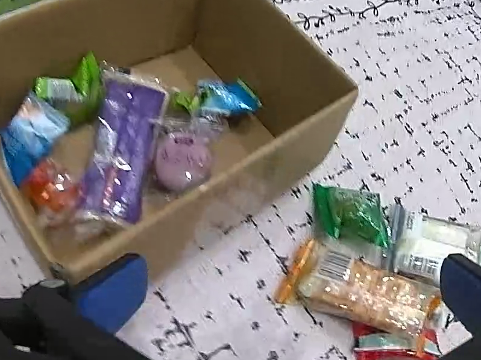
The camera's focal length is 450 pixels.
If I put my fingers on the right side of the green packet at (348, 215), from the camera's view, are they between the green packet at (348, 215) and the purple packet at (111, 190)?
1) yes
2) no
2) no

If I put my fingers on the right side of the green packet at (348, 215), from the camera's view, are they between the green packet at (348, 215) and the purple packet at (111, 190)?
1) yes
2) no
2) no

